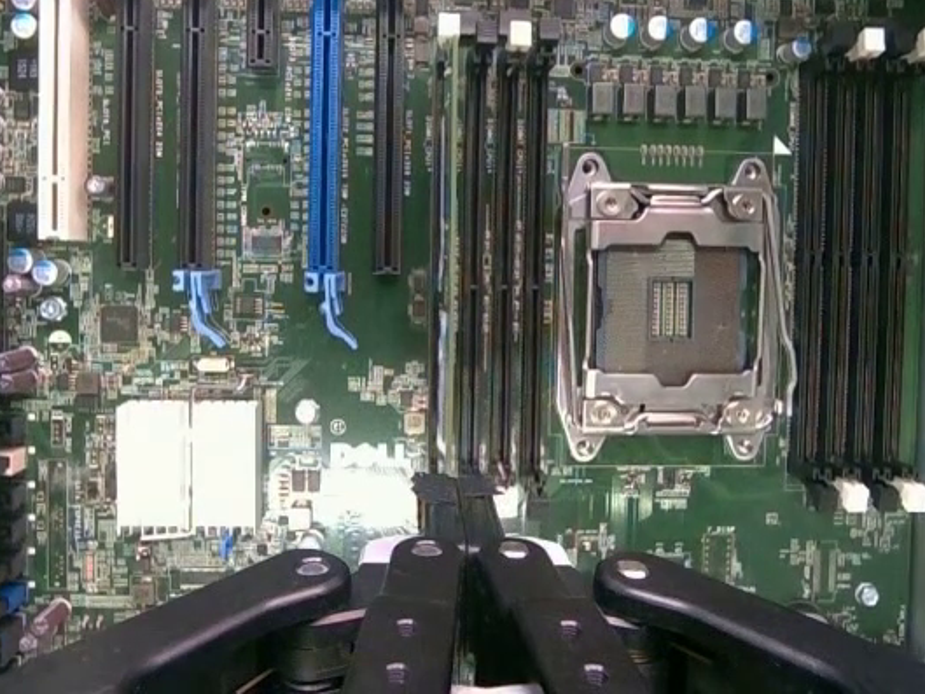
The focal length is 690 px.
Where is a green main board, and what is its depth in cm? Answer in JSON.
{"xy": [730, 518], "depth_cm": 23.8}
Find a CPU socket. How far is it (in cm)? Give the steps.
Position in the image: (675, 345)
Edge pixels: (676, 186), (676, 434)
Size in the image = 434 - 186 = 248 px
Real size ≈ 8.4 cm
Distance from the camera = focal length × real size / size in the image = 690 × 8.4 / 248 = 23.4 cm
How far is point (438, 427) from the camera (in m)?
0.231
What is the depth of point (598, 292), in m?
0.231
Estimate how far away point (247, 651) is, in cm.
8.9
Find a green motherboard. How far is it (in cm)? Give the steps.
Position in the image: (247, 395)
Edge pixels: (13, 247), (796, 250)
Size in the image = √((796 - 13)² + (250 - 247)²) = 783 px
Real size ≈ 26.3 cm
Distance from the camera = focal length × real size / size in the image = 690 × 26.3 / 783 = 23.2 cm
